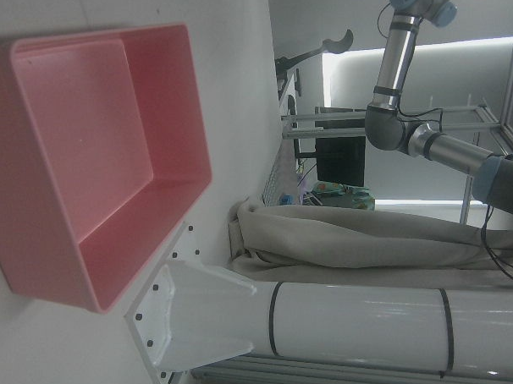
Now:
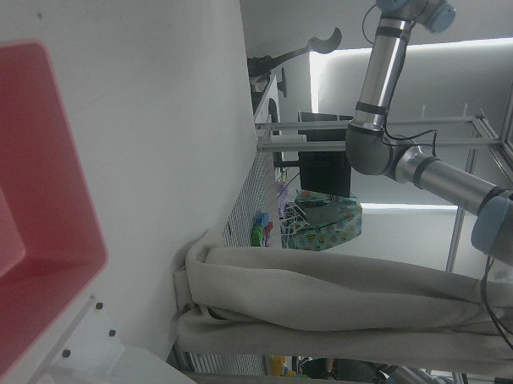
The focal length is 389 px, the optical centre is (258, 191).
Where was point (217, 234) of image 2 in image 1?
[257, 200]
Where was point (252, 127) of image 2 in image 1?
[278, 115]
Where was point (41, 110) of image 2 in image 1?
[181, 71]
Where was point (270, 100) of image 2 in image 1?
[289, 96]
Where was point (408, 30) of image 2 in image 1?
[417, 24]
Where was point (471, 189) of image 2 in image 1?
[472, 156]
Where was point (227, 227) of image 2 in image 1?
[262, 200]
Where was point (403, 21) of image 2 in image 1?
[413, 17]
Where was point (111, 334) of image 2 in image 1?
[196, 253]
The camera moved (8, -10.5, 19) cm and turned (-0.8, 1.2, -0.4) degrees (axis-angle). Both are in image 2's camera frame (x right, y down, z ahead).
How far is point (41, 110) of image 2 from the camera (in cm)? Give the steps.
In image 1: (181, 71)
Lens distortion: small
With the camera's turn undone = (181, 71) rotated by (0.8, -1.2, 0.4) degrees = (173, 64)
Parallax in x = 173 - 41 = 132 px
Pixels from centre = 173 - 258 = -85 px
Depth = (focal length * move right - pixels from centre * move ahead) / parallax = (389 * 8 - (-85) * 19) / 132 = (3112 - (-1615)) / 132 = 4727 / 132 = 35.8 cm
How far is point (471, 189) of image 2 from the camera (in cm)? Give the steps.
In image 1: (472, 156)
Lens distortion: small
With the camera's turn undone = (472, 156) rotated by (0.8, -1.2, 0.4) degrees = (462, 152)
Parallax in y = 152 - 189 = -37 px
Pixels from centre = 152 - 191 = -39 px
Depth = (focal length * move down - pixels from centre * move ahead) / parallax = (389 * (-10.5) - (-39) * 19) / (-37) = (-4084.5 - (-741)) / (-37) = -3343.5 / (-37) = 90.4 cm
